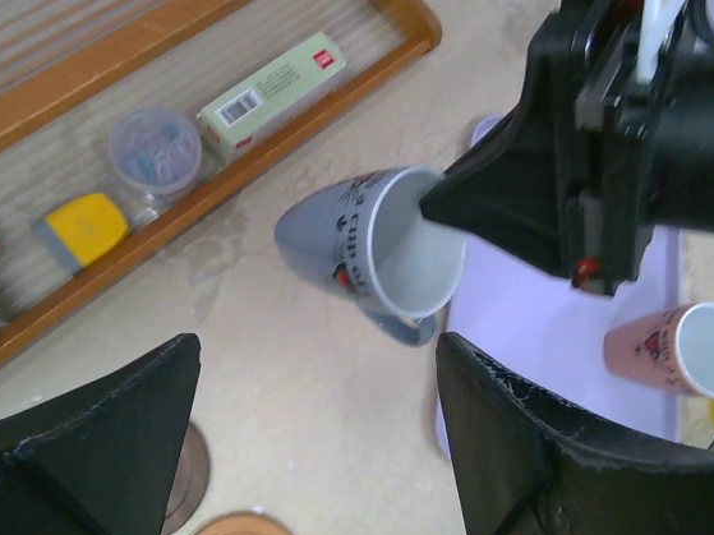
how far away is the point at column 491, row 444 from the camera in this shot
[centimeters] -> Approx. 9.7cm
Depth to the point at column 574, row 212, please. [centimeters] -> Approx. 16.6cm
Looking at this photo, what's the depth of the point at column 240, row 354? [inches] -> Approx. 14.6in
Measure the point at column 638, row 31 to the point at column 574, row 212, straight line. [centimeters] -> Approx. 5.6cm
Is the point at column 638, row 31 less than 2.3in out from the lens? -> Nope
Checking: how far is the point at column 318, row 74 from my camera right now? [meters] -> Approx. 0.364m
